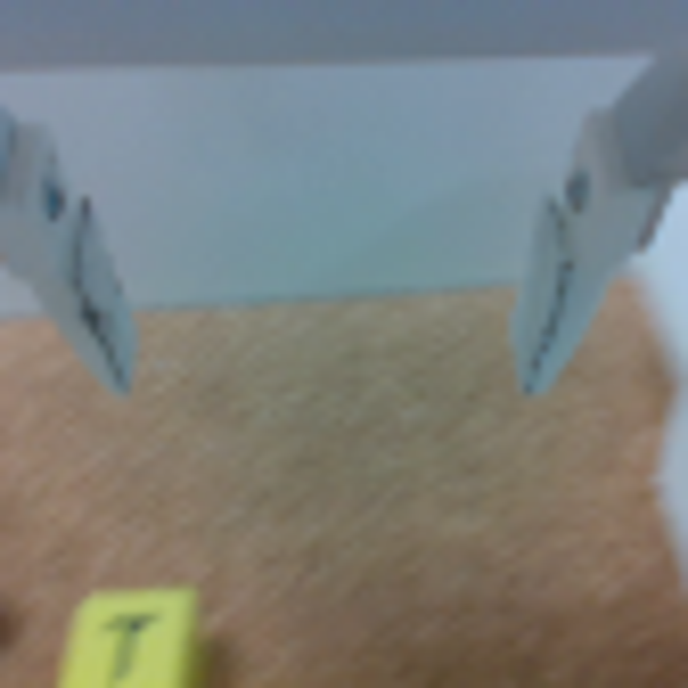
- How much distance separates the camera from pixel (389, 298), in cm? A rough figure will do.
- Maybe 35 cm.
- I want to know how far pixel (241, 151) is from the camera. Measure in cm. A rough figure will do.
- 32 cm or so.
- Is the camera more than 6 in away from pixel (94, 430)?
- Yes.
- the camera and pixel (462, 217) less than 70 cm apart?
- Yes.
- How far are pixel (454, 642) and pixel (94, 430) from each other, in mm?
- Looks like 143 mm.
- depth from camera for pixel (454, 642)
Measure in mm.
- 251 mm, roughly.
